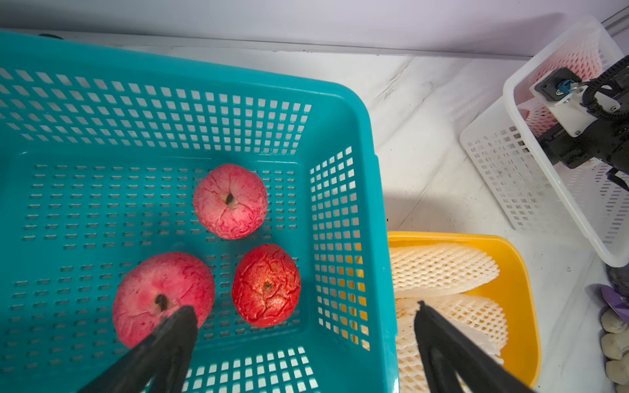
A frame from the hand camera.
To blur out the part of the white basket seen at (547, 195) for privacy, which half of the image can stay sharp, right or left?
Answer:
left
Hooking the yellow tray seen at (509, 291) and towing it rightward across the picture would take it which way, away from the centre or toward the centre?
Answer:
away from the centre
